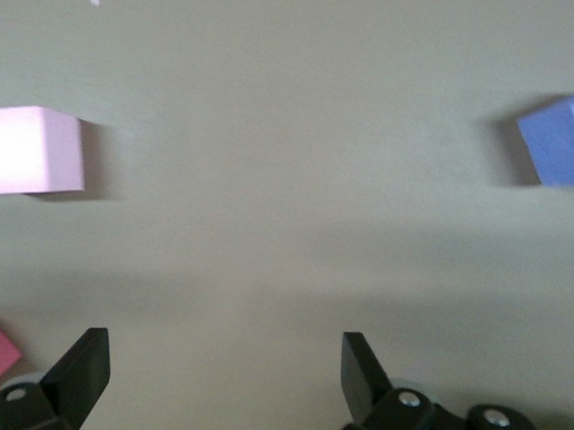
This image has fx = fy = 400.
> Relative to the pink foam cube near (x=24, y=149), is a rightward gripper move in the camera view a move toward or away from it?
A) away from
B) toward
A
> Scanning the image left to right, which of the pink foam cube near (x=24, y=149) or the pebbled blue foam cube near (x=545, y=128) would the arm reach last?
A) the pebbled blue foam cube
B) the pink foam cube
A
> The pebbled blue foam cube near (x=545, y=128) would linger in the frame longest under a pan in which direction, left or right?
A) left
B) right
B
